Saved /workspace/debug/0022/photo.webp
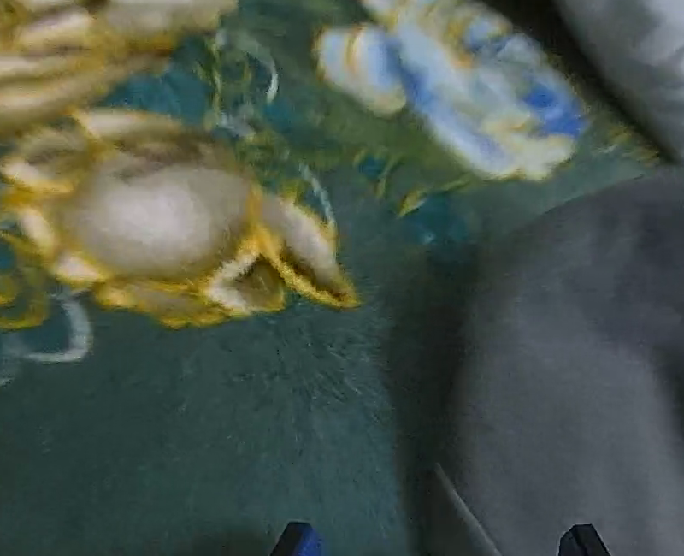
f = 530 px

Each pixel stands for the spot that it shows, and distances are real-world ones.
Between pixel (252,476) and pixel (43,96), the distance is 156 mm.
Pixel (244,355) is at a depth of 146 mm.
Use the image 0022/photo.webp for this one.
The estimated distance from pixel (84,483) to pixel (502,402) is 125 mm.
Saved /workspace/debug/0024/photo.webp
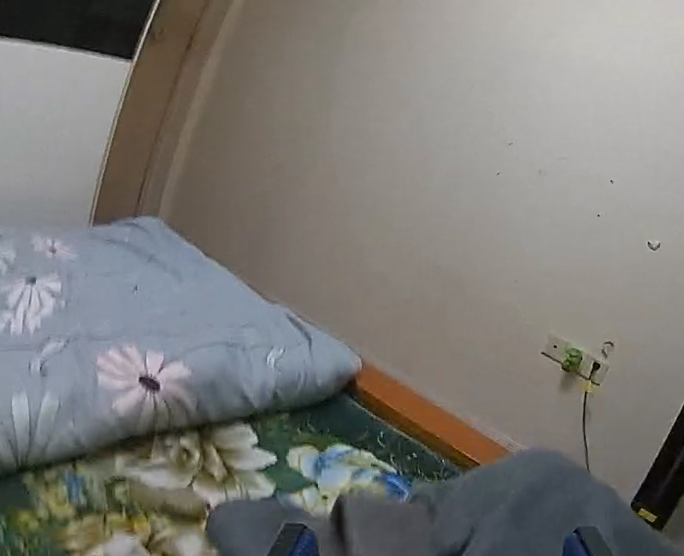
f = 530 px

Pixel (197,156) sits 3322 mm from the camera.
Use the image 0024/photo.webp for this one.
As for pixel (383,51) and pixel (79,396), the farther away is pixel (383,51).
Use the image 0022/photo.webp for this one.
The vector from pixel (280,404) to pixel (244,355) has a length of 17 mm.
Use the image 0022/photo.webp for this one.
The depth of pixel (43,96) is 166 mm.
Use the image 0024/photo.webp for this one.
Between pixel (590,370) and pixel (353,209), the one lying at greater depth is pixel (353,209).
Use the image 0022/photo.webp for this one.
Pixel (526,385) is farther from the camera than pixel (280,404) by 21 mm.
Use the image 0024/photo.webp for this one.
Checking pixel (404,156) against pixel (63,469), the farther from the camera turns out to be pixel (404,156).
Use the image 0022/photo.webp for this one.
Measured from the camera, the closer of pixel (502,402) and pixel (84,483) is pixel (84,483).
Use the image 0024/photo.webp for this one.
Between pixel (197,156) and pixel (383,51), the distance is 1499 mm.
